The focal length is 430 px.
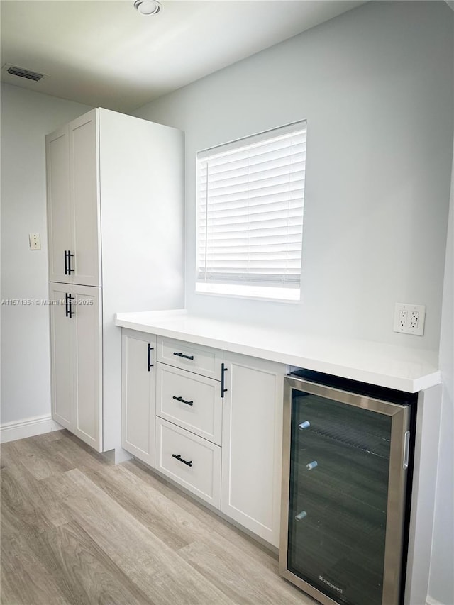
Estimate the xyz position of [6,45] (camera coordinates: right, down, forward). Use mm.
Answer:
(-1225, -1427, 2375)

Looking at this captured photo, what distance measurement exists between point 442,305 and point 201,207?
5.76 feet

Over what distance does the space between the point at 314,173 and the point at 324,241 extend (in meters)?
0.36

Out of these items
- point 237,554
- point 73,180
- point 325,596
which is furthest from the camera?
point 73,180

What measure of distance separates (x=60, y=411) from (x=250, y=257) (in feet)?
5.98

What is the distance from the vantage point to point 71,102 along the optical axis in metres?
3.25

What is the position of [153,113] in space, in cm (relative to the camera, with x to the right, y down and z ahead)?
(-56, -143, 325)

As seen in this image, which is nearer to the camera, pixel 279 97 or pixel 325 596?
pixel 325 596

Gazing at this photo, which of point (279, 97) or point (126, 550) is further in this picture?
point (279, 97)

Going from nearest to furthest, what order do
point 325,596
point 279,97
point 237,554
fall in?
1. point 325,596
2. point 237,554
3. point 279,97

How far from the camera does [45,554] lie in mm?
1893

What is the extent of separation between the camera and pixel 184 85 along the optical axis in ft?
9.59

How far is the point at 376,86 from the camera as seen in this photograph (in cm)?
192

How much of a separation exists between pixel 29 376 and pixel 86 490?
1.13m

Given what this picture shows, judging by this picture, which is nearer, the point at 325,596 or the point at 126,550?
the point at 325,596

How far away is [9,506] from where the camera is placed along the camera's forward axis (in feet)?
7.38

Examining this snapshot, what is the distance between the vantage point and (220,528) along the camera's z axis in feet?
6.86

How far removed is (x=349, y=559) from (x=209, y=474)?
0.80m

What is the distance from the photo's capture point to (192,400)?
7.26 ft

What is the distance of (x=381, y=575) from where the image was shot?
57.0 inches

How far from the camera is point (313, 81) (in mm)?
2180

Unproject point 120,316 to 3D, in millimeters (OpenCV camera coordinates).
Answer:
(-663, 89, 2678)

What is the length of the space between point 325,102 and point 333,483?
69.0 inches
